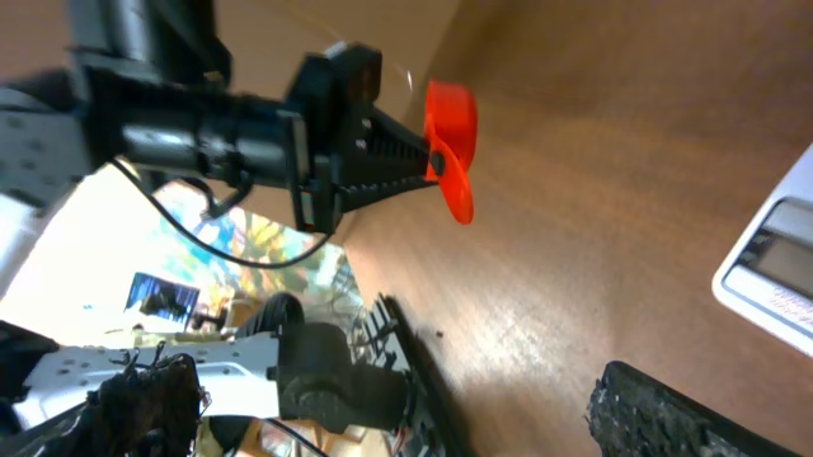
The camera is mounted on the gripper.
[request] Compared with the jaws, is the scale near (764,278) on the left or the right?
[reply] Right.
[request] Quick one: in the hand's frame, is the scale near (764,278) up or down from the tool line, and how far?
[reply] Down: 4.0cm.
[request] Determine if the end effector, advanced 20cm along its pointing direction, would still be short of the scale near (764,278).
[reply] No.
